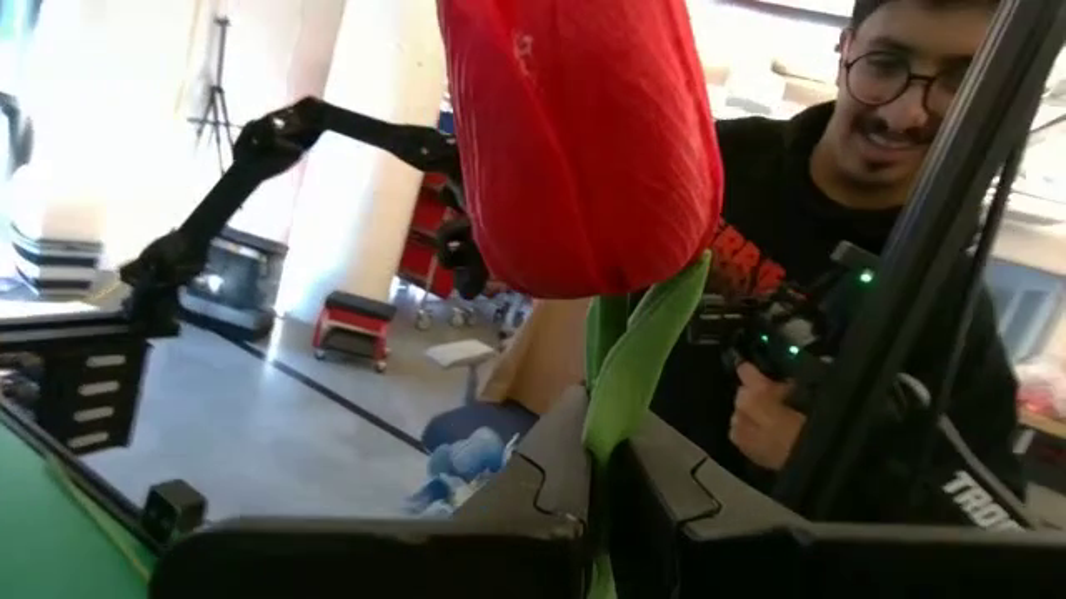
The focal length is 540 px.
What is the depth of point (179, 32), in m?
2.96
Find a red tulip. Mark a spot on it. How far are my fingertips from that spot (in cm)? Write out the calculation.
Where the fingertips would meet: pixel (588, 399), depth ≈ 11.0 cm
Red tulip: pixel (575, 74), depth ≈ 7.3 cm
Forward = object depth − fingertip depth = 7.3 − 11.0 = -3.7 cm
Right of the fingertips ≈ -0.5 cm
Down from the fingertips ≈ -5.1 cm
Distance = √(forward² + right² + down²) = √((-3.7)² + (-0.5)² + (-5.1)²) = 6.3 cm
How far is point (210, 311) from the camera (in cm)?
310.0
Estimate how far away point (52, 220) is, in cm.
276.1
